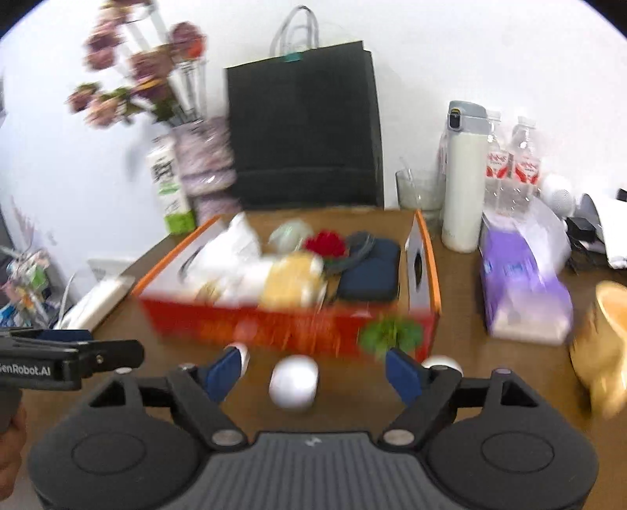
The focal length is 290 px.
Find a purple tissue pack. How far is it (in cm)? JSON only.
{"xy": [521, 290], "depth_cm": 23.4}
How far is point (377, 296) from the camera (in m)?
0.33
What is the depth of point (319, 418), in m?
0.23
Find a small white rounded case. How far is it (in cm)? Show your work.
Location: (294, 383)
Edges: (270, 377), (318, 387)
Size in the image = sqrt((318 - 270)^2 + (387 - 377)^2) = 49 px
Real size ≈ 4.3 cm
Distance from the camera = focal length * real size / size in the image = 290 * 4.3 / 49 = 25.4 cm
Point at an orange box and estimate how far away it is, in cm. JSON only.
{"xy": [298, 330], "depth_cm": 26.1}
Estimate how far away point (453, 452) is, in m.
0.05
